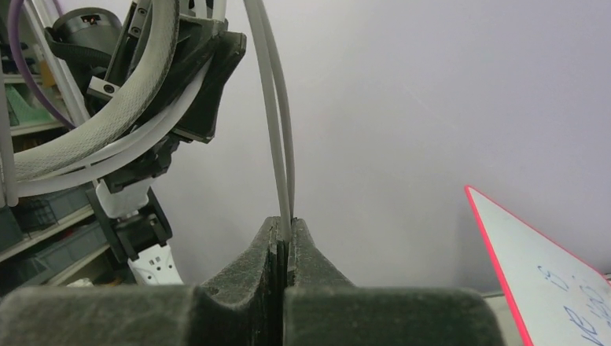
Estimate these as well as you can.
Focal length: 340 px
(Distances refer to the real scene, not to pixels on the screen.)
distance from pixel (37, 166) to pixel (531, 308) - 43 centimetres
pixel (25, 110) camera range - 215 centimetres
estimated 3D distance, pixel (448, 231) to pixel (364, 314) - 75 centimetres
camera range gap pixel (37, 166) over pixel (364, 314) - 12 centimetres
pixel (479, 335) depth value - 3 centimetres
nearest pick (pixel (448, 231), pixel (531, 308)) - pixel (531, 308)
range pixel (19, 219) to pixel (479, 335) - 255 centimetres
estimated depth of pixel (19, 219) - 193 centimetres
